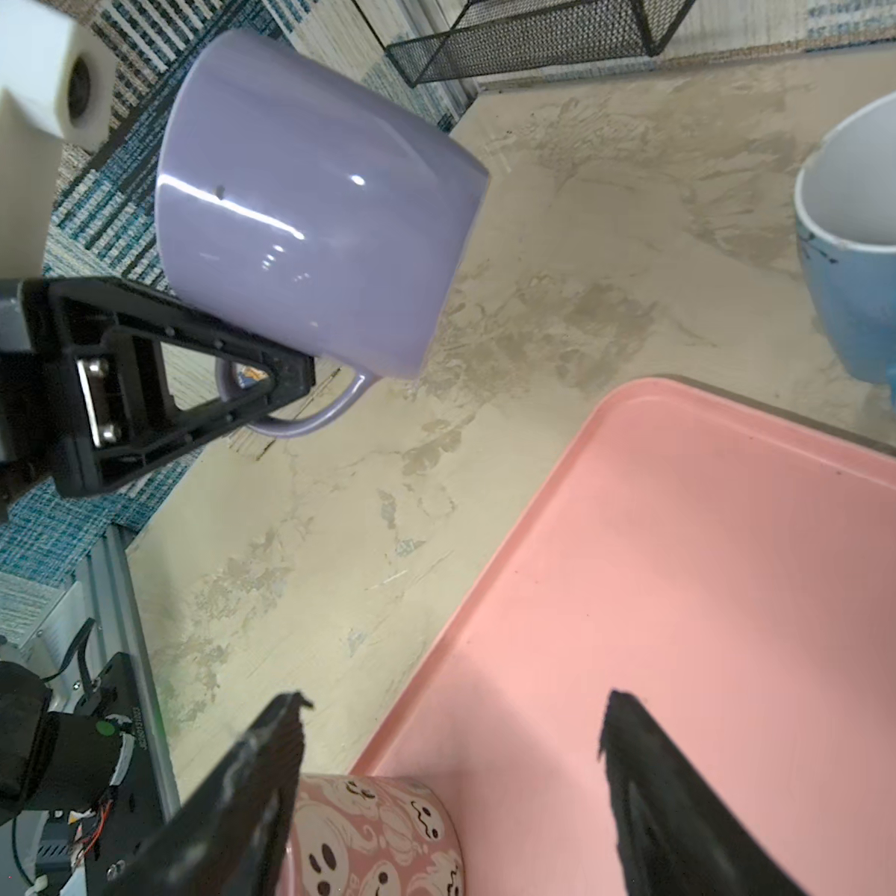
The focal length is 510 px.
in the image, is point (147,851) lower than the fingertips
yes
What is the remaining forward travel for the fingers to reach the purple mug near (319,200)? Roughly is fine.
approximately 0.10 meters
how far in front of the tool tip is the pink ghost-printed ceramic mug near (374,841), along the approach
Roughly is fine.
approximately 0.06 meters
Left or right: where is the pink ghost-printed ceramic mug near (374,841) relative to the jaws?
left
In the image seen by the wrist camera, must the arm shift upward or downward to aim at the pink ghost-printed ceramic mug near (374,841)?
down
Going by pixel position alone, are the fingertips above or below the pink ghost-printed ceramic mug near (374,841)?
above
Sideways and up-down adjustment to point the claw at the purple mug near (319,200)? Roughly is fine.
left 0.04 meters; up 0.08 meters
